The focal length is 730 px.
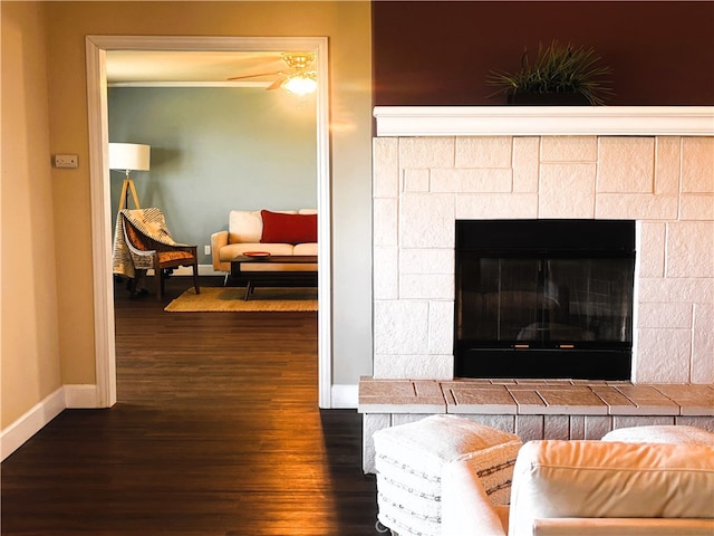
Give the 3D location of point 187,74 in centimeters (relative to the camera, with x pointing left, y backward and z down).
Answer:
(191, -830, -219)

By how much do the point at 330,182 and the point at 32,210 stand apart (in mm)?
1454

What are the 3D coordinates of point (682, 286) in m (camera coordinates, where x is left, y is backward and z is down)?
(-1.50, -3.38, 0.08)

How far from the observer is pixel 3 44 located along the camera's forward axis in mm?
3205

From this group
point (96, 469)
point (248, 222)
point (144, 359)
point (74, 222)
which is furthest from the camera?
point (248, 222)

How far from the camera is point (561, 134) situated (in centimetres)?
328

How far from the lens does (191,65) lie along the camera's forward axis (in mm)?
7652

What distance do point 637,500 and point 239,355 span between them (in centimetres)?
407

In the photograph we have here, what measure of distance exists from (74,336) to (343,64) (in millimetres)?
1991

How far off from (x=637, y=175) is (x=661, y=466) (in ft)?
7.53

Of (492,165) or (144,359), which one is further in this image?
(144,359)

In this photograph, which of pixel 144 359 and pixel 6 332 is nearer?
pixel 6 332

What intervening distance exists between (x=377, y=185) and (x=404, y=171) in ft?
0.45

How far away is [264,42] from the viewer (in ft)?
12.2

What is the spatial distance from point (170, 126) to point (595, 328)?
6.78m

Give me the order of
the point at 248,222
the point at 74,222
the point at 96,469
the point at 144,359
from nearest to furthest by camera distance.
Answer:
the point at 96,469 → the point at 74,222 → the point at 144,359 → the point at 248,222

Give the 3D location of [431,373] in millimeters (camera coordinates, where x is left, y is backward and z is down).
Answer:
(-345, -3422, 491)

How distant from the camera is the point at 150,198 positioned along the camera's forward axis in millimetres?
9102

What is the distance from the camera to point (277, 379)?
4488 mm

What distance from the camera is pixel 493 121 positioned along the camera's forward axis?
3.25m

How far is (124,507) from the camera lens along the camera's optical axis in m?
2.70

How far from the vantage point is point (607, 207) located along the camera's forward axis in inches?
131

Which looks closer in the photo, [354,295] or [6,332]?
[6,332]
